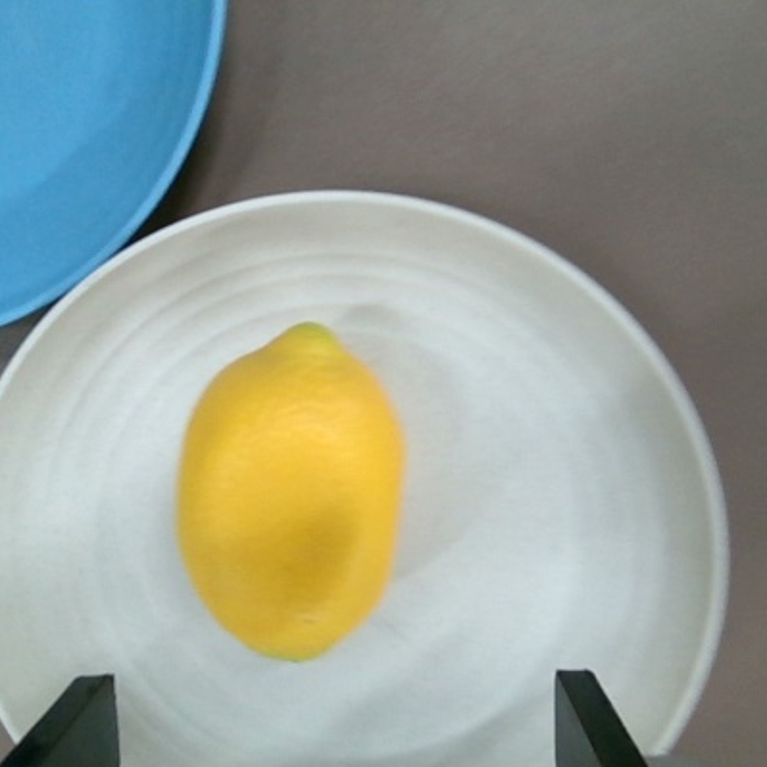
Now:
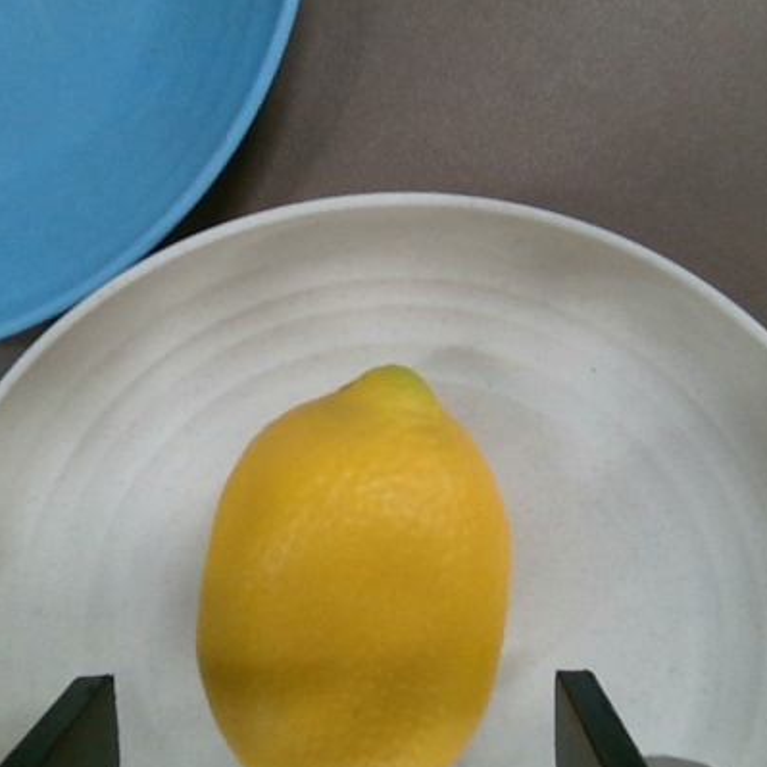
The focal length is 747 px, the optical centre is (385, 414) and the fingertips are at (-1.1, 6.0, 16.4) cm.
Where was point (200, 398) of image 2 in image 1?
[171, 357]
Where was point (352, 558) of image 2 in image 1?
[280, 462]
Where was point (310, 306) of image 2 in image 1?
[250, 280]
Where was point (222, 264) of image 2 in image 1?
[178, 252]
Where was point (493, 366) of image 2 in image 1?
[396, 318]
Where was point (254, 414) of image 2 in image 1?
[214, 365]
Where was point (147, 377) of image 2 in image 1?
[128, 343]
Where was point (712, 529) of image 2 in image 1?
[574, 436]
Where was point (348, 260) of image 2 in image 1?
[276, 243]
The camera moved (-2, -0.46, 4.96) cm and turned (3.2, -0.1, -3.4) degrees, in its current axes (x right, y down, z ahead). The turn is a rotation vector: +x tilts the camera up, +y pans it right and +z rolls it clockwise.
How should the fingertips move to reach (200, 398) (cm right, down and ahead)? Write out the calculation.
Same point in image 1: (171, 357)
Lens distortion: small, but the shift is too small to rely on once the turn is undone
Depth by eye ≈ 17.0 cm
Right of the camera = (x - centre x) × depth / focal length = (200 - 385) × 17.0 / 747 = -4.2 cm
Down from the camera = (y - centre y) × depth / focal length = (398 - 414) × 17.0 / 747 = -0.4 cm
From the fingertips = (right, down, depth) - fingertips = (-4.2, -0.4, 17.0) - (-1.1, 6.0, 16.4) = (-3.1, -6.4, 0.6) cm
Between the fingers? no
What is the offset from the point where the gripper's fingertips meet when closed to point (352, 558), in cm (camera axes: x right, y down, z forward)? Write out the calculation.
Same point in image 1: (280, 462)
Lens distortion: small
With the camera's turn undone = (280, 462) rotated by (-3.2, 0.1, 3.4) degrees = (277, 498)
Parallax in x = 277 - 352 = -75 px
Pixels from centre = 277 - 385 = -108 px
Depth = (focal length × move right - pixels from centre × move ahead) / parallax = (747 × (-2) - (-108) × 4.96) / (-75) = (-1494 - (-535.68)) / (-75) = -958.32 / (-75) = 12.8 cm
Right of the camera = (x - centre x) × depth / focal length = (352 - 385) × 12.8 / 747 = -0.6 cm
Down from the camera = (y - centre y) × depth / focal length = (558 - 414) × 12.8 / 747 = 2.5 cm
From the fingertips = (right, down, depth) - fingertips = (-0.6, 2.5, 12.8) - (-1.1, 6.0, 16.4) = (0.5, -3.5, -3.6) cm
Between the fingers? no
